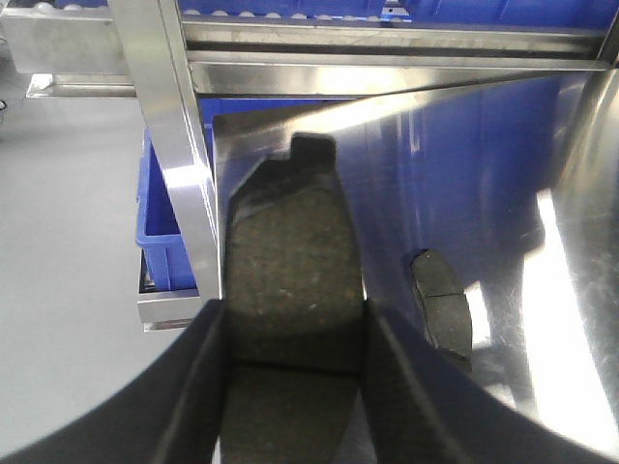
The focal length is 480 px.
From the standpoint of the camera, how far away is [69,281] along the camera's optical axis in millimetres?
1376

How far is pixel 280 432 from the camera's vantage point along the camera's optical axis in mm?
116

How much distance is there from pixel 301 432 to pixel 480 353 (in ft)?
0.918

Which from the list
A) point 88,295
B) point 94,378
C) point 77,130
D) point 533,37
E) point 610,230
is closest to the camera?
point 610,230

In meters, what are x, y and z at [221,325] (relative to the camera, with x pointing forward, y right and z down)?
(0.104, -0.017, 0.025)

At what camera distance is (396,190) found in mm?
482

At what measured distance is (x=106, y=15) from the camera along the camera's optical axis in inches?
20.97

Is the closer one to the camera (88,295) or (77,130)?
(88,295)

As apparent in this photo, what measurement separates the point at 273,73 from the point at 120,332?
943 millimetres

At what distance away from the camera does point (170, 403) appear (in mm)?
73

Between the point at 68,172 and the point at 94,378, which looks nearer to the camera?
the point at 94,378

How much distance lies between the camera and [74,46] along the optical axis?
542mm

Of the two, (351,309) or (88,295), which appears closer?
(351,309)

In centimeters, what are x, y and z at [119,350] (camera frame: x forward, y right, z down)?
(121.5, -45.3, 35.4)

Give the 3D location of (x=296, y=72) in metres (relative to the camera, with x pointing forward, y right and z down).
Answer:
(0.573, -0.002, -0.167)

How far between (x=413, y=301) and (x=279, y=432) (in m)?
0.293

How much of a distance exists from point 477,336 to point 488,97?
0.351 metres

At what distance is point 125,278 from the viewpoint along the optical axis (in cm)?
138.2

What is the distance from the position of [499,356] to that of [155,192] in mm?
740

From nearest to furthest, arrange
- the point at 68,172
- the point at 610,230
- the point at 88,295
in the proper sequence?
the point at 610,230, the point at 88,295, the point at 68,172

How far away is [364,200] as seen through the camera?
0.474m

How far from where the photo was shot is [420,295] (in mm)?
390

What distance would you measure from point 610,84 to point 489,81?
0.488ft
